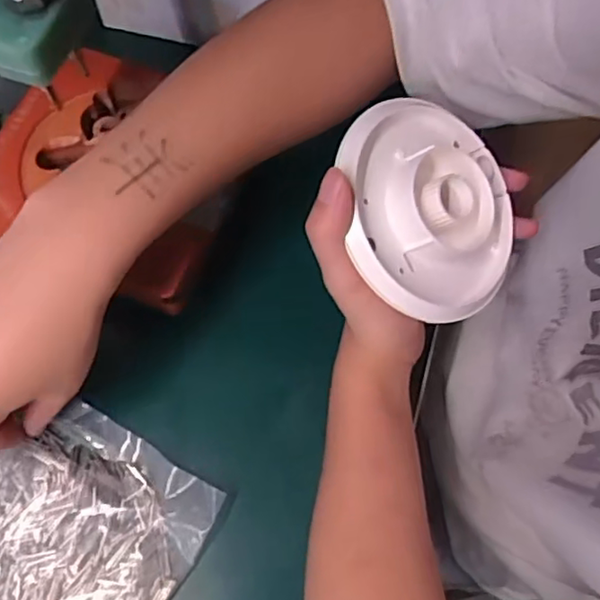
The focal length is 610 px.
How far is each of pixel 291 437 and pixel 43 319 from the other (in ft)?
0.566

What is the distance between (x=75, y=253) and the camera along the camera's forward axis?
0.283 m

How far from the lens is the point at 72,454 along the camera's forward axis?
0.376 metres

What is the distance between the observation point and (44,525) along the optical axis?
35.3 centimetres

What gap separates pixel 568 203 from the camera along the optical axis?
0.438m

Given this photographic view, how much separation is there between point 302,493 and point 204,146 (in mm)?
212

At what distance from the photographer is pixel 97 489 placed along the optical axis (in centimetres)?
35.9

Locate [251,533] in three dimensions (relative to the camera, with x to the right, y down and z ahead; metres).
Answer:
(-0.029, 0.138, 0.360)

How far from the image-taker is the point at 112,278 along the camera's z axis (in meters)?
0.293

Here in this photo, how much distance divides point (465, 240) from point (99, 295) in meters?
0.201

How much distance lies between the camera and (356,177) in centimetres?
31.8

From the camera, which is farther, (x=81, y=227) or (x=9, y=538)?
(x=9, y=538)

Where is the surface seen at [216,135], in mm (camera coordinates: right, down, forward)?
(-41, -81, 300)

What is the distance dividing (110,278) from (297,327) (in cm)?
14.1

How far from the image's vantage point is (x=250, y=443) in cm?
38.5

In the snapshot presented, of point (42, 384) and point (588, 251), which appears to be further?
point (588, 251)

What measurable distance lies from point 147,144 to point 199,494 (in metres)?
0.200

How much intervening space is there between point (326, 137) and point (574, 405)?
229 millimetres

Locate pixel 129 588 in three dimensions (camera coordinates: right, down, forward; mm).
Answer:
(-95, 161, 340)

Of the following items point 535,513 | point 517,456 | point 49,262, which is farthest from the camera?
point 517,456

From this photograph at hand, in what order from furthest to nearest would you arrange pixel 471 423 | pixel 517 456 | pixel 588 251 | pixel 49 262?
pixel 471 423, pixel 588 251, pixel 517 456, pixel 49 262

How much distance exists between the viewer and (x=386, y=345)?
347mm

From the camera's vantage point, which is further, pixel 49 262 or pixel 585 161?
pixel 585 161
